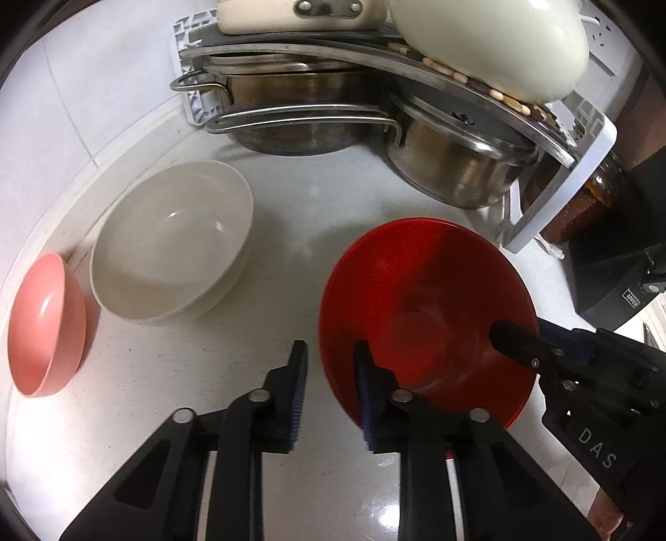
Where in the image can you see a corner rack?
(553, 187)

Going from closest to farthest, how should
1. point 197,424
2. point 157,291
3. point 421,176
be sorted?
point 197,424 < point 157,291 < point 421,176

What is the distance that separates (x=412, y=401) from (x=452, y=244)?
101 mm

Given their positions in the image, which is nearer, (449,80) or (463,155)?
(449,80)

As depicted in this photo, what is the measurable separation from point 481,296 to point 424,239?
0.172 feet

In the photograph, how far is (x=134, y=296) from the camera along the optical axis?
0.468 feet

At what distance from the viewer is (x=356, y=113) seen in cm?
18.4

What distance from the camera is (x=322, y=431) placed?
138 mm

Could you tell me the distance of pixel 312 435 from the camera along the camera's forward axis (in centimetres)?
13.7

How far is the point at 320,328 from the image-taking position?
0.11 metres

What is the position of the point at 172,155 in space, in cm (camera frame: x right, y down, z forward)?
(-19.6, -15.7, 24.6)

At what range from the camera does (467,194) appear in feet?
0.69

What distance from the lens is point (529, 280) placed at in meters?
0.20

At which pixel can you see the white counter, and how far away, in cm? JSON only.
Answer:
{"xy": [291, 216], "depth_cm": 20.8}

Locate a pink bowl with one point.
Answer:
(41, 324)

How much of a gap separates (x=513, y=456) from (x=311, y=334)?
0.14 m

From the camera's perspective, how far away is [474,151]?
0.16 meters

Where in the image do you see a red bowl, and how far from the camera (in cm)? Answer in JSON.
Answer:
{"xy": [424, 299], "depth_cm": 16.4}

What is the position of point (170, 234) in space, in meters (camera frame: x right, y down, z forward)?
(-0.137, -0.041, 0.188)

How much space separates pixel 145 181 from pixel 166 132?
143mm

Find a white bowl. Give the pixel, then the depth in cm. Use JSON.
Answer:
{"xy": [170, 249], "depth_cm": 18.7}

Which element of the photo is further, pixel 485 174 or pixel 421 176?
pixel 421 176
